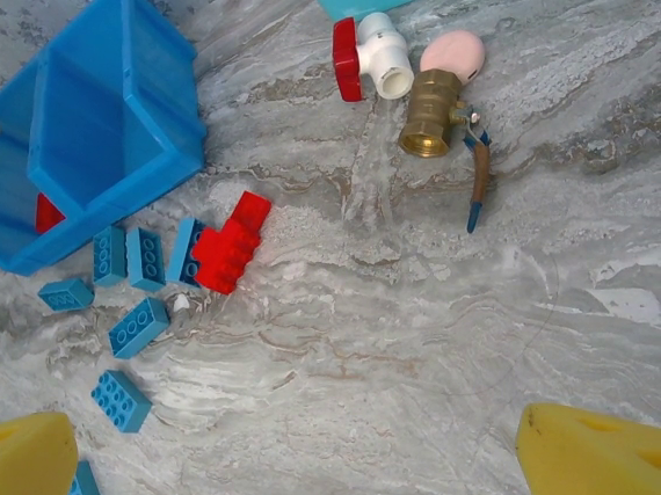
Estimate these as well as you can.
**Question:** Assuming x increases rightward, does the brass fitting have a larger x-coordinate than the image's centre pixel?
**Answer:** Yes.

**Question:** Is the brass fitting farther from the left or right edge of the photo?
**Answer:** Left.

